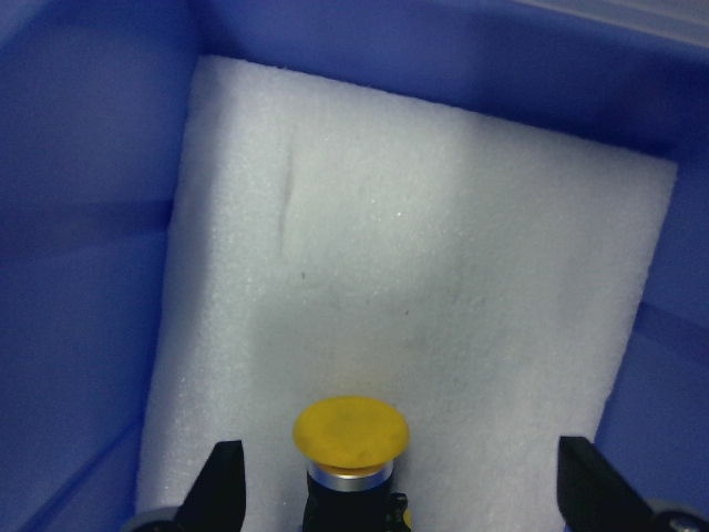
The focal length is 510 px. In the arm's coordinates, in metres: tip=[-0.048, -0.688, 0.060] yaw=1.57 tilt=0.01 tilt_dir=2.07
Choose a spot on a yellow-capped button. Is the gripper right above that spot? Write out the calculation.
Yellow-capped button: at (350, 431)
Spot straight below the gripper: (396, 444)
Offset right in the image ~ -0.015 m
Offset up in the image ~ 0.003 m
Image right, in the arm's axes = (cos(yaw), sin(yaw)) = (cos(1.57), sin(1.57)) = (0.001, 1.000)
Image up, in the arm's axes = (-sin(yaw), cos(yaw)) = (-1.000, 0.001)
Move = offset right * image right + offset up * image up = -0.015 * (0.001, 1.000) + 0.003 * (-1.000, 0.001) = (-0.003, -0.015) m
Goal = tip + move = (-0.048, -0.688) + (-0.003, -0.015) = (-0.051, -0.703) m
Distance to move = sqrt((-0.003)**2 + (-0.015)**2) = 0.015 m
Lined up (within 0.02 m)? 0.015 < 0.02, so yes
